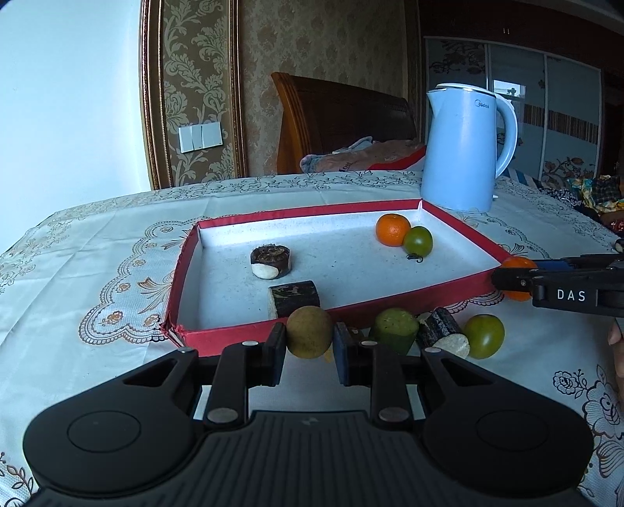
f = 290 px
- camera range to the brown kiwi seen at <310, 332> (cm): 14.5
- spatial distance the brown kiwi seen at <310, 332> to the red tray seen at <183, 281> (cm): 15.4
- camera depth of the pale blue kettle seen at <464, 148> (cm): 43.4
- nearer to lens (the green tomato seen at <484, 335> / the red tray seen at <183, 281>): green tomato
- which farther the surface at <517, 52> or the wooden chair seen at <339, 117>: surface at <517, 52>
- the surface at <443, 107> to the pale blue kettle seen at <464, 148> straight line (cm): 8.3
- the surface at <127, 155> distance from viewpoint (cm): 74.8
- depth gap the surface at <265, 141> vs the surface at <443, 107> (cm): 80.5
